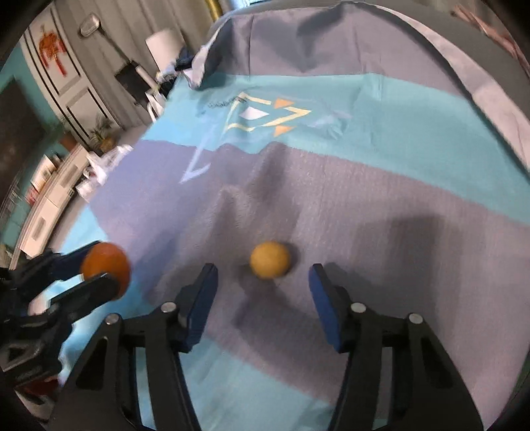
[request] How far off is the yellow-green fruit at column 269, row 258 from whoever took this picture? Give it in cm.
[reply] It's roughly 12.6 cm from the lens.
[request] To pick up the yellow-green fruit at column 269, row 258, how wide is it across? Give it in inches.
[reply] Looks like 1.0 in.
